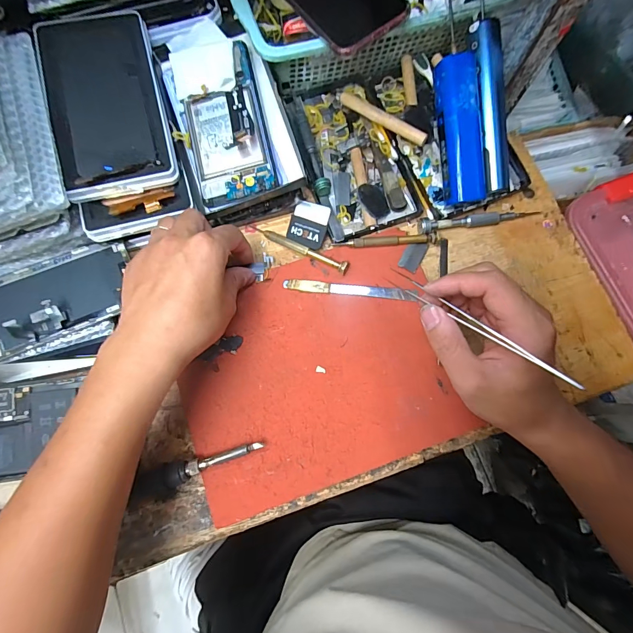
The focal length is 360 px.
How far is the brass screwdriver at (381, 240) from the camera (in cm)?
35.2
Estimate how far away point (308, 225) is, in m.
0.351
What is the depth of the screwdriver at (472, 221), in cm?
36.2
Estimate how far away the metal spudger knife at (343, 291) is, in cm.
34.3
